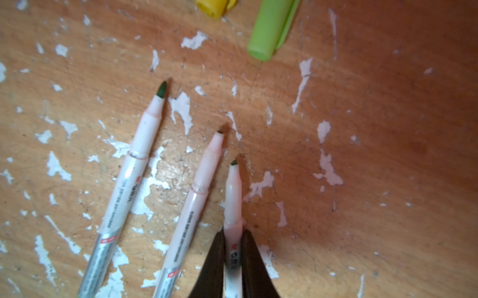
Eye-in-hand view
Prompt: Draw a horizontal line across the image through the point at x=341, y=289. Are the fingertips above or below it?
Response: Above.

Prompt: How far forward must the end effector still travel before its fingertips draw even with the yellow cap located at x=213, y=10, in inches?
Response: Around 0.9 inches.

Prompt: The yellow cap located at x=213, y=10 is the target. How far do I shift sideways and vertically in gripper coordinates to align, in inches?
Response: Left by 0.3 inches; up by 4.0 inches.

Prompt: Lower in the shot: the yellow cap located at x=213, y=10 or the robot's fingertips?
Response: The robot's fingertips.

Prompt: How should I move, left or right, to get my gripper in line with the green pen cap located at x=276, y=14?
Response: Right.

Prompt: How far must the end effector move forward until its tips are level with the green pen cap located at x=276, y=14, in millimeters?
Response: Around 18 millimeters.

